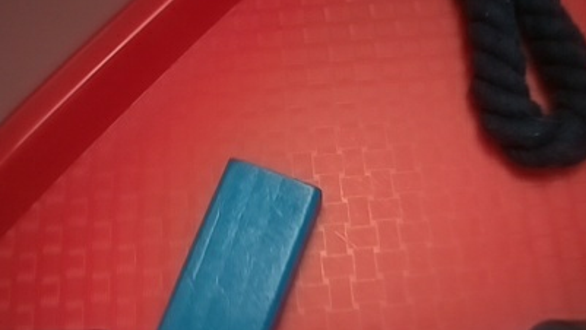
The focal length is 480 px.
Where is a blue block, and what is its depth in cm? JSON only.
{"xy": [237, 275], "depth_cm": 13.8}
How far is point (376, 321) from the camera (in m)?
0.148
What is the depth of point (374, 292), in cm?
15.0
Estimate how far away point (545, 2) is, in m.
0.160
